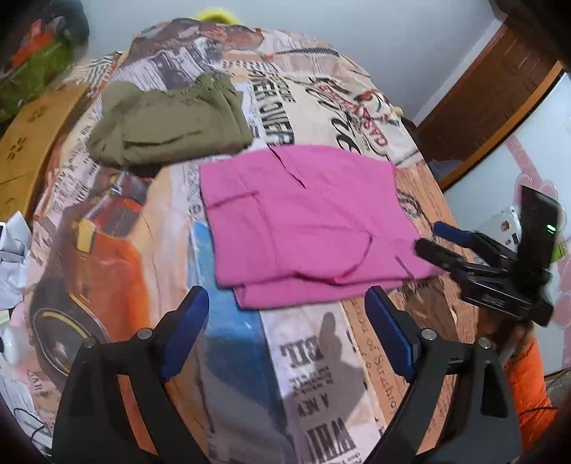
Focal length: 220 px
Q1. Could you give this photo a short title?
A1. Pink cloth on a patterned bed

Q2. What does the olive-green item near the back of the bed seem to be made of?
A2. It seems to be made of soft fabric.

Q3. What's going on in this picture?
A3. A pink cloth lies loosely folded on a bed covered with a colourful printed sheet, with a green cloth behind it and black gripper parts in the foreground.

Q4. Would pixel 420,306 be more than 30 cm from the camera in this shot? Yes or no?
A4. no

